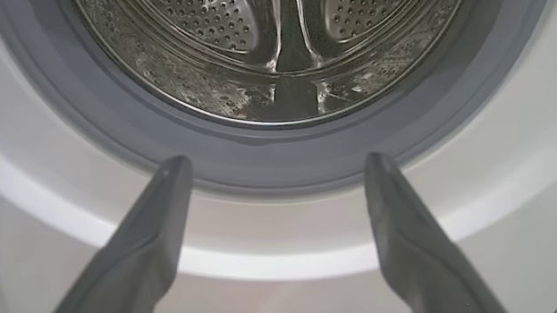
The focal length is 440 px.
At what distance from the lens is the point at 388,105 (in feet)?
1.118

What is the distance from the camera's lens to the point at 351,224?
0.381 meters

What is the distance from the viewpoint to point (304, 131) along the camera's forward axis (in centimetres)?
37.5

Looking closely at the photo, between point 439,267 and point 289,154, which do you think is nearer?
point 439,267

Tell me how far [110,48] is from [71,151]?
10.0 cm

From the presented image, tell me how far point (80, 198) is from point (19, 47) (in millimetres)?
133

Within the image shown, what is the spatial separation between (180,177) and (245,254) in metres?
0.314

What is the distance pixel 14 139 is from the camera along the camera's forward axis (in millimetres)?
332

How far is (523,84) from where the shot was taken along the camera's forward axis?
294 millimetres

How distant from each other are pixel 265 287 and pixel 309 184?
0.116m

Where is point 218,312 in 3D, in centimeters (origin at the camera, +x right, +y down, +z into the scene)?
(-5.8, 15.1, 43.0)

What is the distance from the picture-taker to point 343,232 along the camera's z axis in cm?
38.6

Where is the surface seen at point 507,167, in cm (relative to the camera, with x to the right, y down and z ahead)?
(17.6, 0.9, 33.2)

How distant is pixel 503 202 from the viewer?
0.340 meters

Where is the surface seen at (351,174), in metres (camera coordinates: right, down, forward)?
(0.058, 0.014, 0.346)

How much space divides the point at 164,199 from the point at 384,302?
37.2 cm

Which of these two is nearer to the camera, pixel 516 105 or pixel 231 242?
pixel 516 105

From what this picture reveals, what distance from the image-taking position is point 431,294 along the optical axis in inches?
2.73

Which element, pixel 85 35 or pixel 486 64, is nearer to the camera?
pixel 486 64

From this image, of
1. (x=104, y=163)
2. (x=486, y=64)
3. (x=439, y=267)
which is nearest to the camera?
(x=439, y=267)

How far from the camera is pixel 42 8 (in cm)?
28.9

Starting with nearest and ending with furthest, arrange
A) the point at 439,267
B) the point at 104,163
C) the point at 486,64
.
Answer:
the point at 439,267 < the point at 486,64 < the point at 104,163

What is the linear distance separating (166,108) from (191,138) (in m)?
0.042
